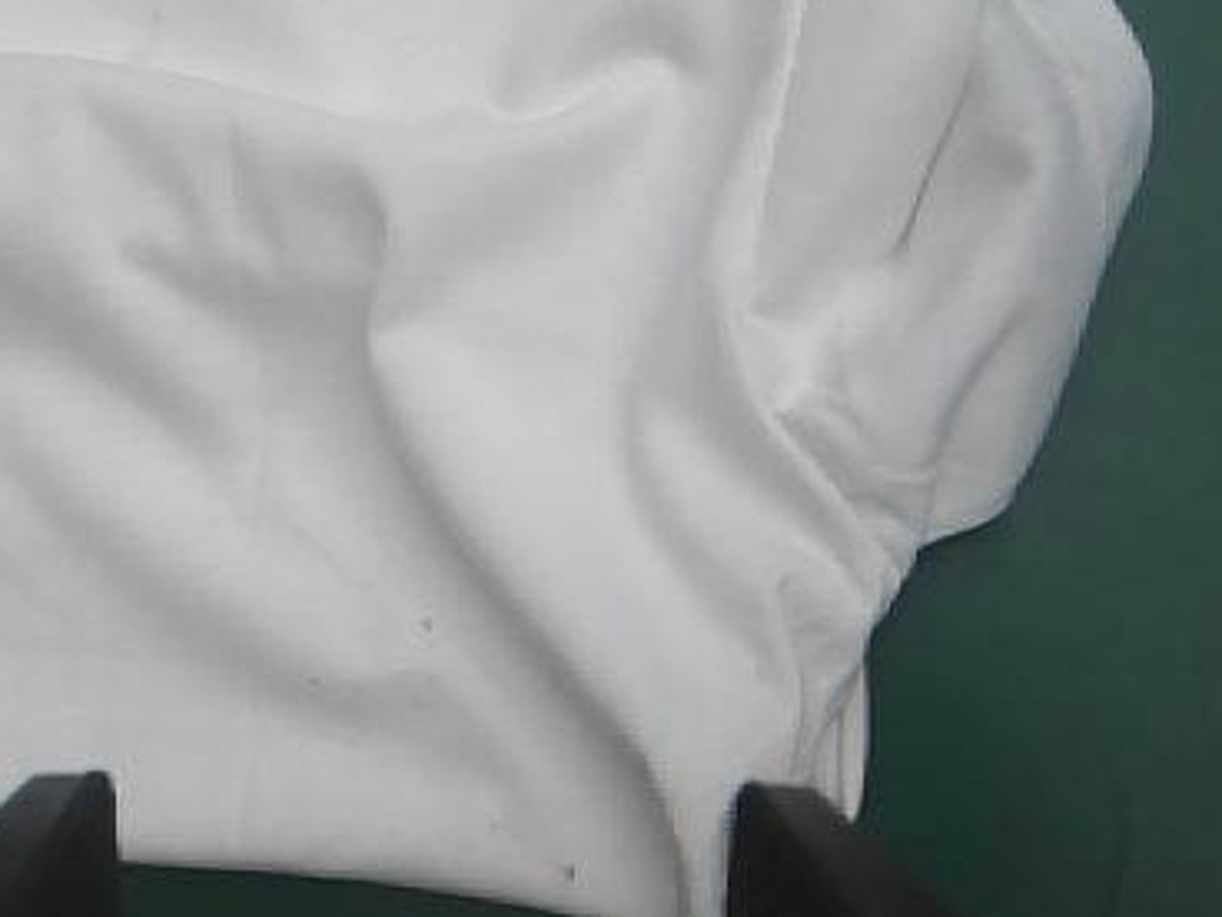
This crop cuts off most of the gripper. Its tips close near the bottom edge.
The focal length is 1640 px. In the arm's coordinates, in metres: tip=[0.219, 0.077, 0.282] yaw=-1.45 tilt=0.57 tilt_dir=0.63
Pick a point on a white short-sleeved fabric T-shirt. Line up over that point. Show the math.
White short-sleeved fabric T-shirt: at (327, 294)
Where the gripper would land: (713, 768)
Offset right in the image ≈ -0.080 m
Offset up in the image ≈ 0.095 m
Image right, in the arm's axes = (cos(yaw), sin(yaw)) = (cos(-1.45), sin(-1.45)) = (0.121, -0.993)
Image up, in the arm's axes = (-sin(yaw), cos(yaw)) = (0.993, 0.121)
Move = offset right * image right + offset up * image up = -0.080 * (0.121, -0.993) + 0.095 * (0.993, 0.121) = (0.085, 0.091) m
Goal = tip + move = (0.219, 0.077) + (0.085, 0.091) = (0.304, 0.168) m
Length of the move = sqrt(0.085^2 + 0.091^2) = 0.125 m
Lined up before moving (within 0.02 m)? 0.125 >= 0.02, so no
